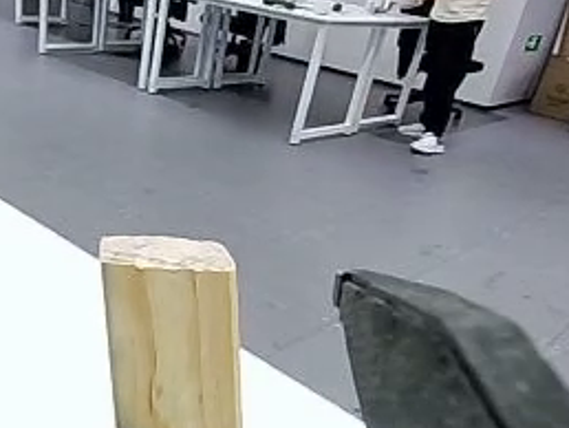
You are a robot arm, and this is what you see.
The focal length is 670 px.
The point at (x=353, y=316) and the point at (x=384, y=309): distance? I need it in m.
0.011 meters
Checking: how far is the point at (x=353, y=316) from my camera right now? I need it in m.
0.098 meters
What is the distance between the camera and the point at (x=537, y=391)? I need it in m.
0.067 meters
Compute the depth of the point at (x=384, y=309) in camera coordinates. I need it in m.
0.088 meters
